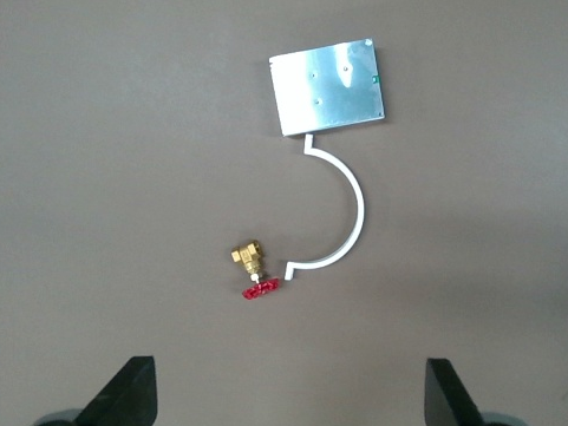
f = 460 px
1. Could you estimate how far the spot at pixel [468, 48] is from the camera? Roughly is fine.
~57 centimetres
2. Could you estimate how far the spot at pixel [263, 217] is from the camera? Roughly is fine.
~64 centimetres
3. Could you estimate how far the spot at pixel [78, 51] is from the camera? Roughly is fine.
~64 centimetres
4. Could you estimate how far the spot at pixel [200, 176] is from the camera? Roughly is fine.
~64 centimetres
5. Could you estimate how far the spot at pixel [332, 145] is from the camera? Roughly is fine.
~61 centimetres
